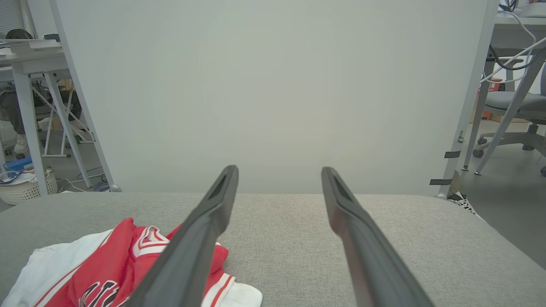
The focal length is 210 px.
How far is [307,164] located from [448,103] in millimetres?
424

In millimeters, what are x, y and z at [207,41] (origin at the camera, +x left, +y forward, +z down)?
(182, 581, -311)

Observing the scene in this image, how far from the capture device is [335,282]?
0.258 metres

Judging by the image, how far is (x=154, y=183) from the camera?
773 millimetres

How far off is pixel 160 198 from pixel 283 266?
335 mm

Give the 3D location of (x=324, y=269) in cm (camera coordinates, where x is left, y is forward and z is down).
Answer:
(-7.0, 27.6, 15.5)

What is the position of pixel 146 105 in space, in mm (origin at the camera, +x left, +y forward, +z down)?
(405, 668, -151)

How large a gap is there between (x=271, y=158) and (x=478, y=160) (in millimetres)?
1661

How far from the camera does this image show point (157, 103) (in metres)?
0.660

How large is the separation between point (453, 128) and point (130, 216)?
0.835 metres

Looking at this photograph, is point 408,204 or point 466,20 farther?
point 466,20

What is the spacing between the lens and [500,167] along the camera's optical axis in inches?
52.06

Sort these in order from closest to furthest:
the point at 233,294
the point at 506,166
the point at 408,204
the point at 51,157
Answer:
the point at 233,294 < the point at 408,204 < the point at 506,166 < the point at 51,157

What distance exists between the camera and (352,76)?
1.855 ft

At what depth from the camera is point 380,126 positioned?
60.3cm

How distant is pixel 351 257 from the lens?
7.1 cm

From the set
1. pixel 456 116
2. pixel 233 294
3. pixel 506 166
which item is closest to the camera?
pixel 233 294

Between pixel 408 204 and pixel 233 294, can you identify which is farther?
pixel 408 204

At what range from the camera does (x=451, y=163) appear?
616 mm

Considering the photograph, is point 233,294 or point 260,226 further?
point 260,226

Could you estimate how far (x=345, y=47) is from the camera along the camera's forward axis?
0.544 metres

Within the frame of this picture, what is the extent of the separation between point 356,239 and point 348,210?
0.46 inches

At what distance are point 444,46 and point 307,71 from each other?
35.0cm
